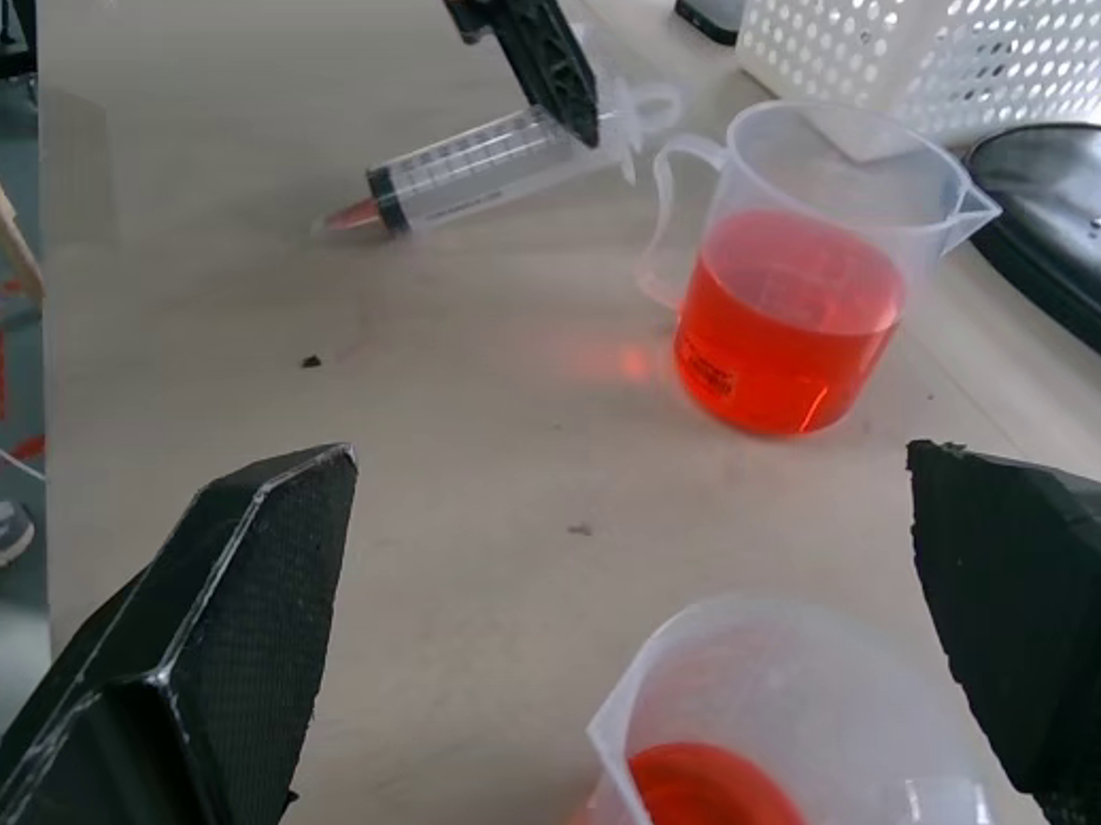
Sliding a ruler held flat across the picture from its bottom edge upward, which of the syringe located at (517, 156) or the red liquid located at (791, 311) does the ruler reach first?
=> The red liquid.
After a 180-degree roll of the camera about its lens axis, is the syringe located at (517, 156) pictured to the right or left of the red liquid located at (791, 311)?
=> Right.
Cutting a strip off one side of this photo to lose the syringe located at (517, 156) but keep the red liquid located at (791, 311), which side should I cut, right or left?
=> Left.
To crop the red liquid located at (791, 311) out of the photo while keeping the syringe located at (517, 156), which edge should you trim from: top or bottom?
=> Bottom.
